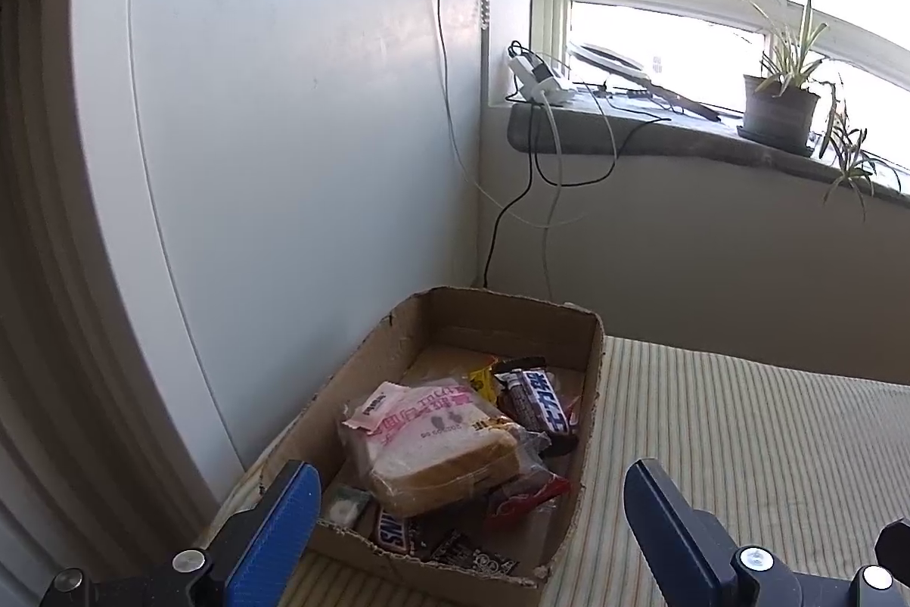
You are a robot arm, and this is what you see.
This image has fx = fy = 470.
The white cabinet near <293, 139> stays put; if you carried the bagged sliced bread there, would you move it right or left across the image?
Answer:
left
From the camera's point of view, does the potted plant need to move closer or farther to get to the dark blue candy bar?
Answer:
closer
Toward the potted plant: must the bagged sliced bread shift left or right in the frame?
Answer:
right
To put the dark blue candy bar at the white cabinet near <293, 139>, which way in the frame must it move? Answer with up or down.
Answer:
up
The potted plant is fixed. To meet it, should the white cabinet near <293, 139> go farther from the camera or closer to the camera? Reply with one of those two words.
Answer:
farther
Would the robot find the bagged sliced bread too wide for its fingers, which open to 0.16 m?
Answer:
no
